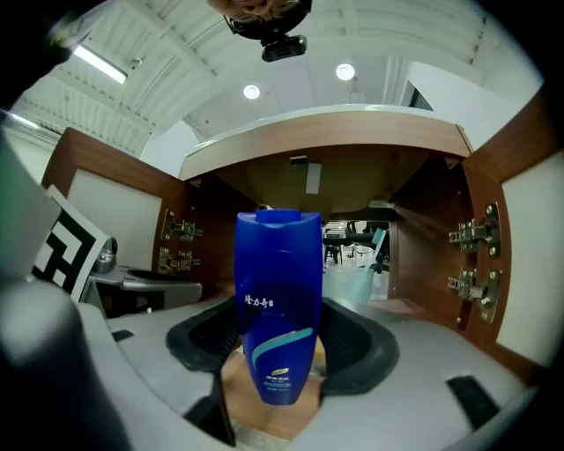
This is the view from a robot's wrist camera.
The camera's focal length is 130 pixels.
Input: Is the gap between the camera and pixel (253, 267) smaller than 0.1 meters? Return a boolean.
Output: True
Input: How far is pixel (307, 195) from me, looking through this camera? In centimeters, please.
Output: 27.5
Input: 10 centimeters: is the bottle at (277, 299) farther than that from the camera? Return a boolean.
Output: False
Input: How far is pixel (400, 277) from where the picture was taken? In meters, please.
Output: 0.321
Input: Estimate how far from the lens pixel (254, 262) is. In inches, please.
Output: 2.8
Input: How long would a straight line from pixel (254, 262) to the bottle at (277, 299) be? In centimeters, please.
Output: 2.4
